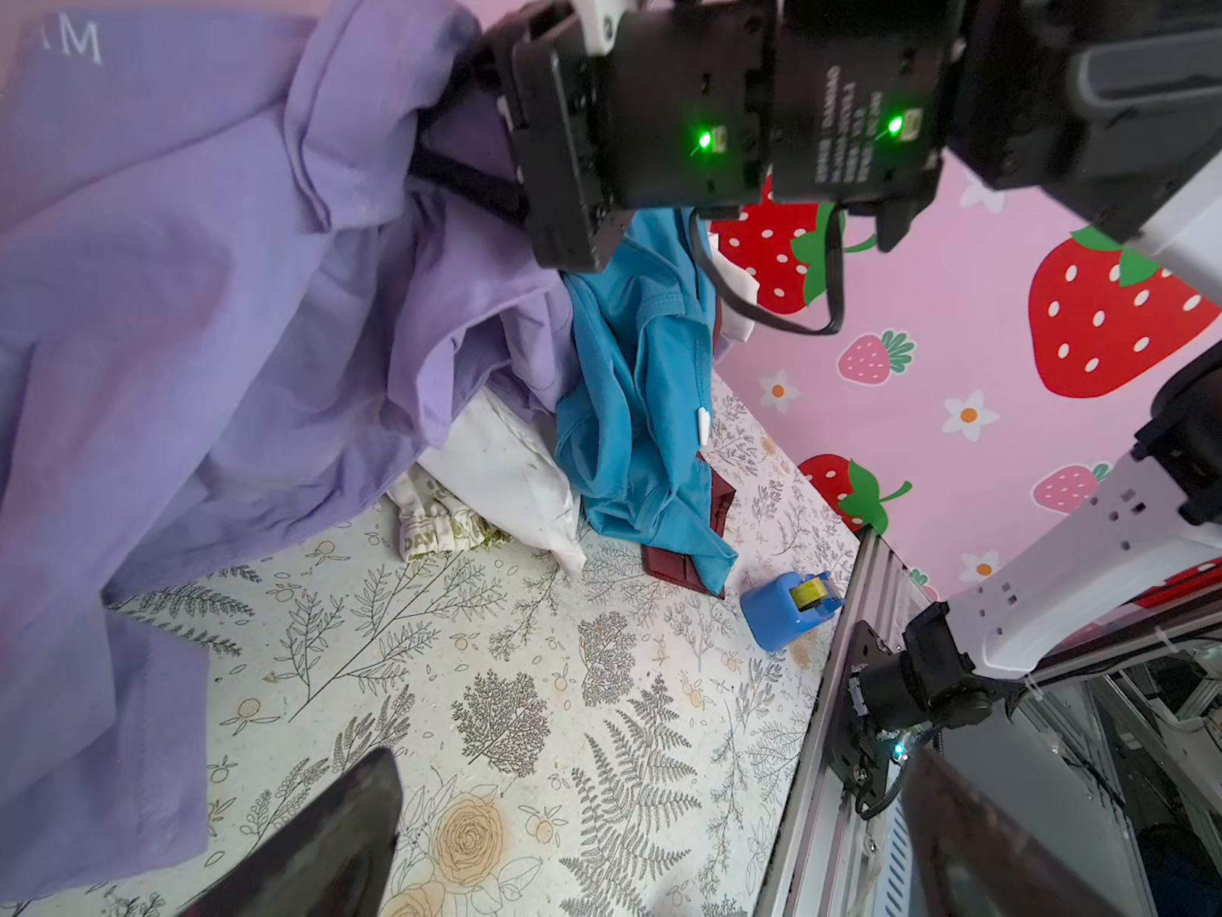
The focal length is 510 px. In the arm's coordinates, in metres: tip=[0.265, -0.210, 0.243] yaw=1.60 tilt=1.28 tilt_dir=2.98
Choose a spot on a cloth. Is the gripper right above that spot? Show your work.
Cloth: at (226, 322)
Going straight down, the gripper lands at: (377, 911)
Error right in the picture ≈ -0.117 m
Error up in the picture ≈ 0.106 m
Picture right, in the arm's axes = (cos(yaw), sin(yaw)) = (cos(1.60), sin(1.60)) = (-0.029, 1.000)
Picture up, in the arm's axes = (-sin(yaw), cos(yaw)) = (-1.000, -0.029)
Move = error right × picture right + error up × picture up = -0.117 × (-0.029, 1.000) + 0.106 × (-1.000, -0.029) = (-0.103, -0.120) m
Target = tip + move = (0.265, -0.210) + (-0.103, -0.120) = (0.162, -0.330) m
Distance to move = √((-0.103)² + (-0.120)²) = 0.158 m
Lined up (within 0.02 m)? 0.158 ≥ 0.02, so no
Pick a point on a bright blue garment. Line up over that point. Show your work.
Bright blue garment: at (643, 307)
Going straight down, the gripper lands at: (377, 911)
Error right in the picture ≈ 0.034 m
Error up in the picture ≈ 0.288 m
Picture right, in the arm's axes = (cos(yaw), sin(yaw)) = (cos(1.60), sin(1.60)) = (-0.029, 1.000)
Picture up, in the arm's axes = (-sin(yaw), cos(yaw)) = (-1.000, -0.029)
Move = error right × picture right + error up × picture up = 0.034 × (-0.029, 1.000) + 0.288 × (-1.000, -0.029) = (-0.289, 0.026) m
Target = tip + move = (0.265, -0.210) + (-0.289, 0.026) = (-0.024, -0.184) m
Distance to move = √((-0.289)² + 0.026²) = 0.290 m
Lined up to begin with (within 0.02 m)? 0.290 ≥ 0.02, so no
